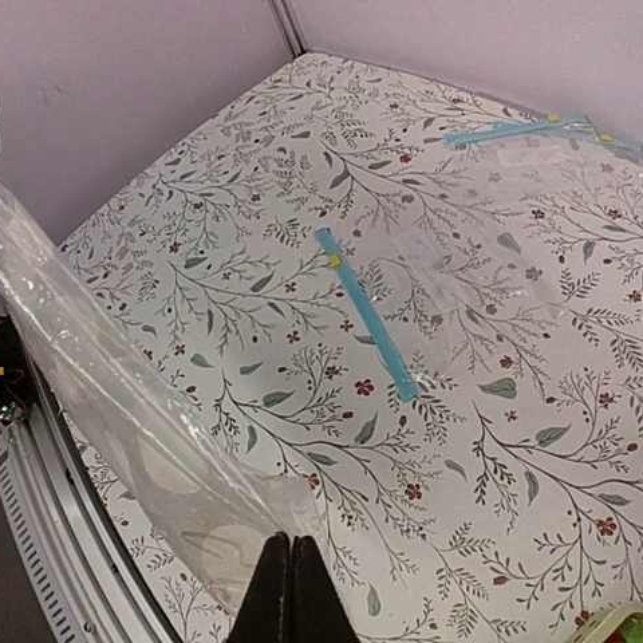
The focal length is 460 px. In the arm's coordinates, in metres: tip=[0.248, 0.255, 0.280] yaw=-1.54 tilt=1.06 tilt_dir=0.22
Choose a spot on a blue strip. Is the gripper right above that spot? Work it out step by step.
Blue strip: at (406, 387)
Where the gripper would land: (404, 571)
Error right in the image ≈ 0.019 m
Error up in the image ≈ 0.156 m
Image right, in the arm's axes = (cos(yaw), sin(yaw)) = (cos(-1.54), sin(-1.54)) = (0.031, -1.000)
Image up, in the arm's axes = (-sin(yaw), cos(yaw)) = (1.000, 0.031)
Move = error right × image right + error up × image up = 0.019 × (0.031, -1.000) + 0.156 × (1.000, 0.031) = (0.157, -0.014) m
New position = tip + move = (0.248, 0.255) + (0.157, -0.014) = (0.405, 0.241) m
Distance to move = √(0.157² + (-0.014)²) = 0.158 m
Lined up (within 0.02 m)? 0.158 ≥ 0.02, so no
